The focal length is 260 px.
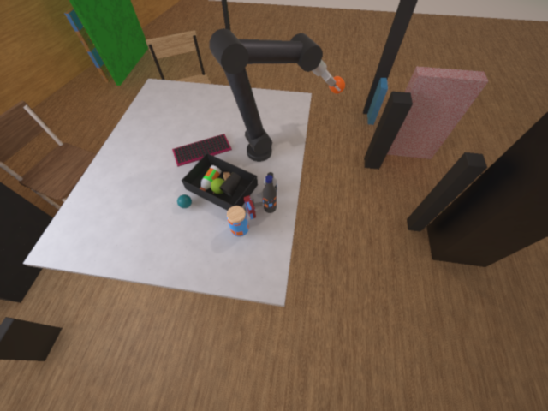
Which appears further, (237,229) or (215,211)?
(215,211)

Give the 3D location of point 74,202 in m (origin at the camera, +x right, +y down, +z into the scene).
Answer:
(-0.968, -0.015, 1.281)

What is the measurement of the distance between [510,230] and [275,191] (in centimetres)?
148.3

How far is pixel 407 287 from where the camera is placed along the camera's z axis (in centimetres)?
195.8

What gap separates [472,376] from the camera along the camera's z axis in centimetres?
166.4

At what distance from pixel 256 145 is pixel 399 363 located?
5.376 ft

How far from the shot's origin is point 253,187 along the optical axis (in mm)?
1287

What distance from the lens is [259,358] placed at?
1723mm

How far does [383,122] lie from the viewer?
2.115 metres

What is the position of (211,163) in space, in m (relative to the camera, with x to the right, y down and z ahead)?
(-0.327, -0.223, 1.394)

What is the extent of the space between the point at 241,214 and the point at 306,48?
0.710 m

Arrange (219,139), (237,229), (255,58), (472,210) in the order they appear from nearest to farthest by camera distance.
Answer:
(255,58) → (237,229) → (219,139) → (472,210)

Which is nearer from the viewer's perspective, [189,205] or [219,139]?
[189,205]

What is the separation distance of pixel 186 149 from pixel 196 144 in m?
0.063

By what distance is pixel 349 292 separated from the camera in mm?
1941

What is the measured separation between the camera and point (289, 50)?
1.030 metres

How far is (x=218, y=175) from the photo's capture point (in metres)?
1.315
